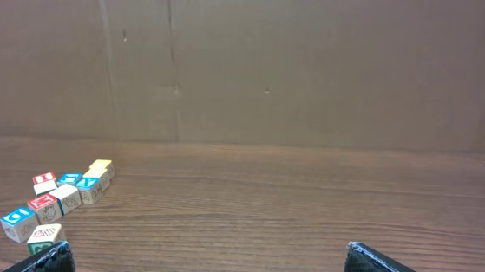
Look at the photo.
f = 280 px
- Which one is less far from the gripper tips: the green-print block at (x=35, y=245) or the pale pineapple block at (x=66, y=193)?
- The green-print block.
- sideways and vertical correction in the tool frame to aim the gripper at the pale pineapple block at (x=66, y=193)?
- 211 mm left, then 154 mm down.
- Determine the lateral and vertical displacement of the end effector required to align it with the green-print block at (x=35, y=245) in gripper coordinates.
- 202 mm left, then 160 mm down.
